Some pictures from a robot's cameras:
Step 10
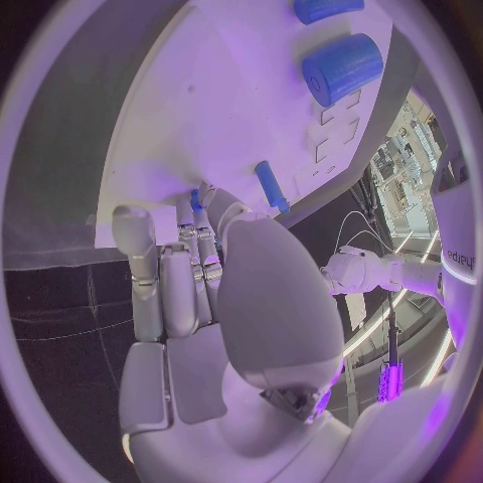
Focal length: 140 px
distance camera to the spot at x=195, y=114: 73 millimetres
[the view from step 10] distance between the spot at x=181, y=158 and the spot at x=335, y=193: 654 millimetres
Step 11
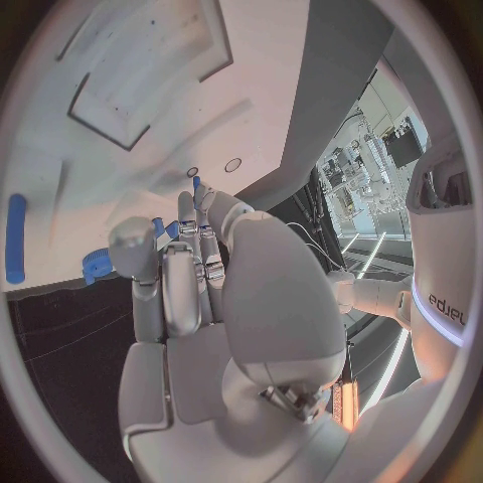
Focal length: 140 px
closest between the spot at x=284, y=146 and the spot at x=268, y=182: the spot at x=284, y=146
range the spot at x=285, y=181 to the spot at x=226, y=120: 320 millimetres
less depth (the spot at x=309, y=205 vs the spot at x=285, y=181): the spot at x=285, y=181
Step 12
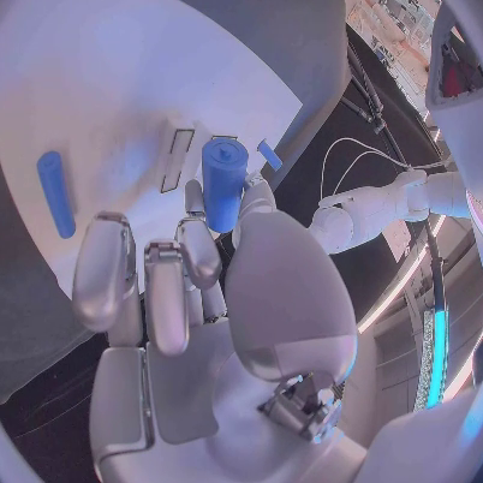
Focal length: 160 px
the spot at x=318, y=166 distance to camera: 661 millimetres
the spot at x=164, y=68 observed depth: 67 millimetres
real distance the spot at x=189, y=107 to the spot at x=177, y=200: 99 millimetres
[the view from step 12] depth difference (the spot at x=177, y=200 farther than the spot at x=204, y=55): 105 millimetres
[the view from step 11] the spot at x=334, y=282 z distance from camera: 362 millimetres
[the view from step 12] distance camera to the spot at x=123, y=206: 120 millimetres
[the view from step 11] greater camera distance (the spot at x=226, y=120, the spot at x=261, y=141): the spot at x=261, y=141
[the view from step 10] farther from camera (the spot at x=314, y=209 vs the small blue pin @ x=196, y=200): the spot at x=314, y=209
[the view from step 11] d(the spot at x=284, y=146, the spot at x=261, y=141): 60 millimetres
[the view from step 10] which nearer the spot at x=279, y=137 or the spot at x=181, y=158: the spot at x=181, y=158
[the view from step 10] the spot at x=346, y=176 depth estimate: 352 millimetres
